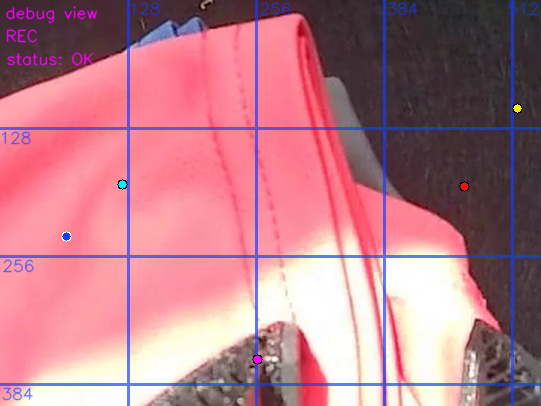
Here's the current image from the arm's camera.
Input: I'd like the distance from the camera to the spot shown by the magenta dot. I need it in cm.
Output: The camera sees the spot shown by the magenta dot at a depth of 12.1 centimetres.
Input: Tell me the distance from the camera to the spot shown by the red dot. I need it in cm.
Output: The z-distance from the camera to the spot shown by the red dot is 21.6 centimetres.
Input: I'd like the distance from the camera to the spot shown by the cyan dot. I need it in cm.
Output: The spot shown by the cyan dot sits 15.1 centimetres from the camera.
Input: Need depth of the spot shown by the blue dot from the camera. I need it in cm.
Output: In camera coordinates, the spot shown by the blue dot has a depth of 15.2 centimetres.
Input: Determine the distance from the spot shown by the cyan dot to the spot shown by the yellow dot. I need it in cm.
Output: The direct distance between the spot shown by the cyan dot and the spot shown by the yellow dot works out to 13.2 centimetres.
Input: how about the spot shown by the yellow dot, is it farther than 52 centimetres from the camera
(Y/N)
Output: N.
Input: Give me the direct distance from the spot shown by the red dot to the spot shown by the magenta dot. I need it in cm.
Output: Going straight from the spot shown by the red dot to the spot shown by the magenta dot covers 11.9 centimetres.
